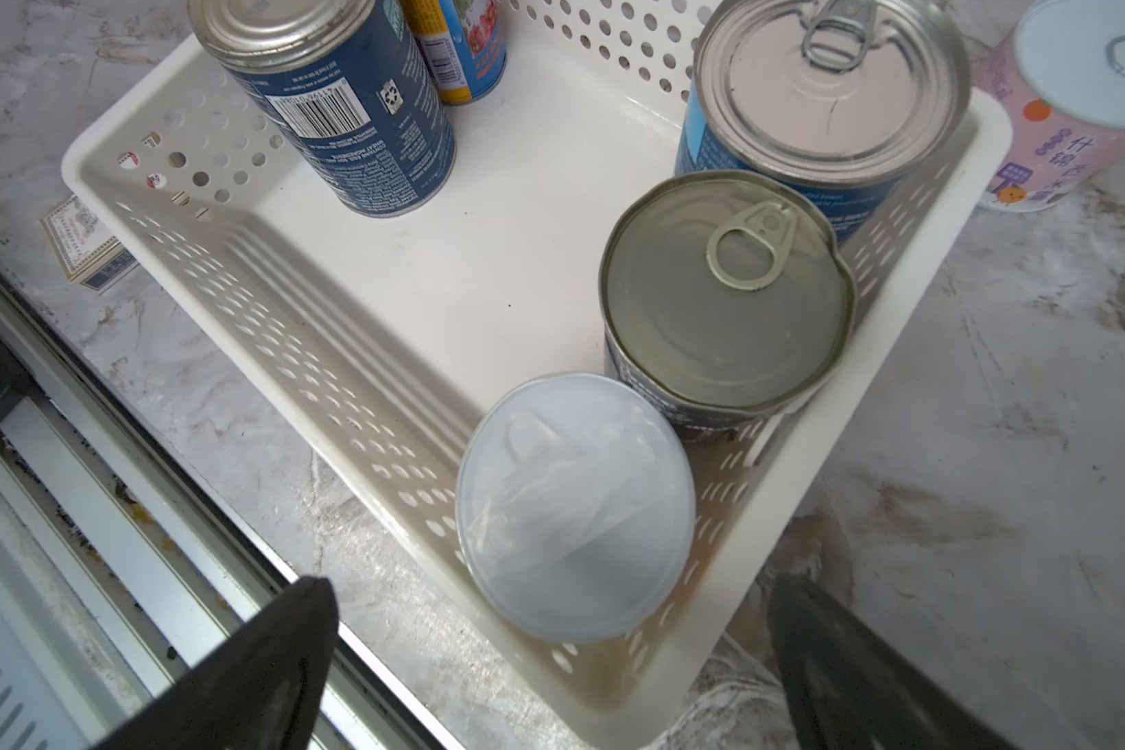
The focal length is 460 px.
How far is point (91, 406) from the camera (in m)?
0.276
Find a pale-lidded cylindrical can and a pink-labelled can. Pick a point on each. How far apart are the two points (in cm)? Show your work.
Pale-lidded cylindrical can: at (298, 19), depth ≈ 19.0 cm
Pink-labelled can: at (1102, 68), depth ≈ 20.1 cm
Gap across the image ≈ 34.3 cm
Depth gap = 20.1 − 19.0 = 1.1 cm
Total distance = √(gap across the image² + depth gap²) = √(34.3² + 1.1²) = 34.3 cm
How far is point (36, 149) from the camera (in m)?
0.342
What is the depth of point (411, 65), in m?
0.228
